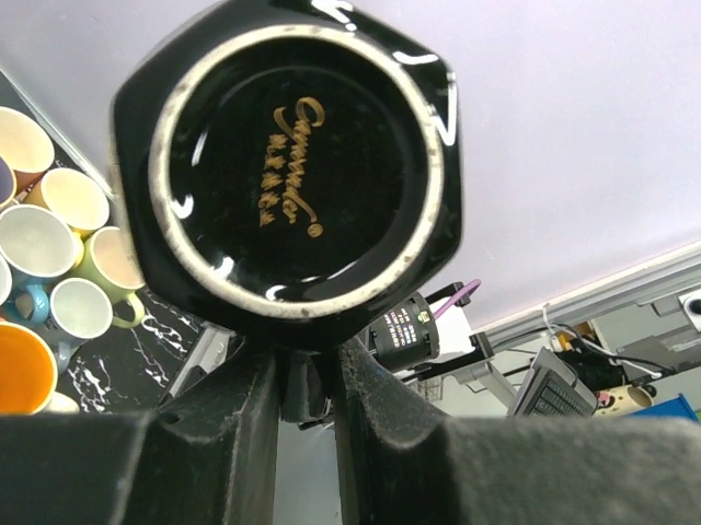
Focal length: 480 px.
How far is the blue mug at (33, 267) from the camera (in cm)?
48.8
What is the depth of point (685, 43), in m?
0.556
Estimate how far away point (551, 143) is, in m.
0.640
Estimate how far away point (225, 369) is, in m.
0.098
